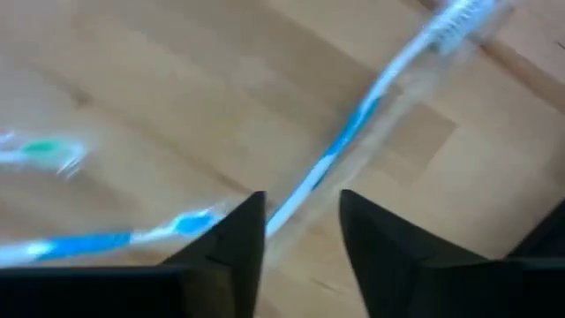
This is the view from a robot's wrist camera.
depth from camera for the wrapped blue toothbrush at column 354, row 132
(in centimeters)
Approximately 16.1 cm.
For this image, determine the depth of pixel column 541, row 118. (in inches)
6.0 in, roughly.
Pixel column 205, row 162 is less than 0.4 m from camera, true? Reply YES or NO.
YES
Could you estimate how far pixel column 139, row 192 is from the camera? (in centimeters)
I'd estimate 18.1 cm.
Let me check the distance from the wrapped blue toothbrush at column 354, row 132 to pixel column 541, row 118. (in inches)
3.9 in or so.
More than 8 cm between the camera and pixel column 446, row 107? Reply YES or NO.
YES
